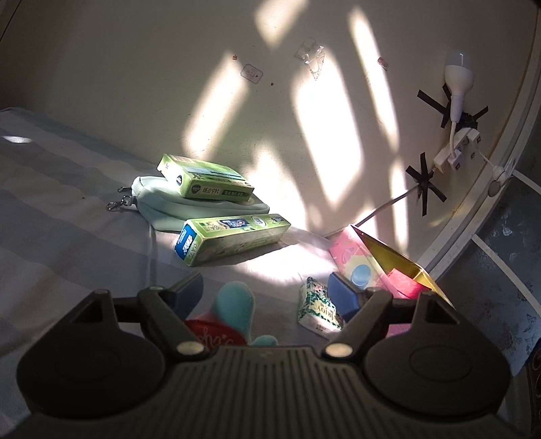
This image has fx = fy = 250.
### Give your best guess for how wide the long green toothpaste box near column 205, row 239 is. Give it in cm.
The span of the long green toothpaste box near column 205, row 239 from edge to edge is 4.7cm.

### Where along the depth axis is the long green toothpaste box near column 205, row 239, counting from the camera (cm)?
The long green toothpaste box near column 205, row 239 is at a depth of 23.6cm.

